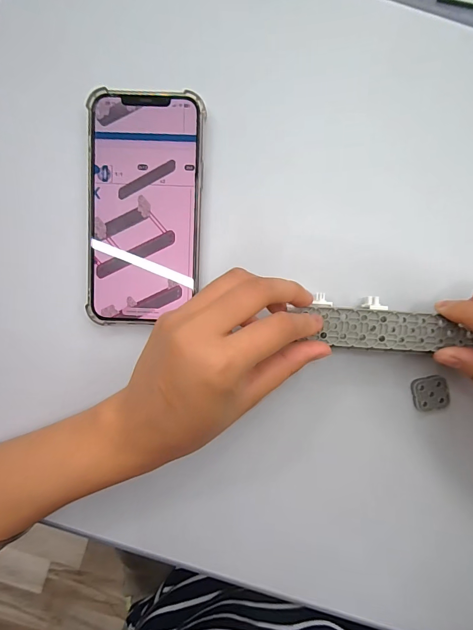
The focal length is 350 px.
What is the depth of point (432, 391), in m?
0.26
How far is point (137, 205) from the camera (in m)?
0.24
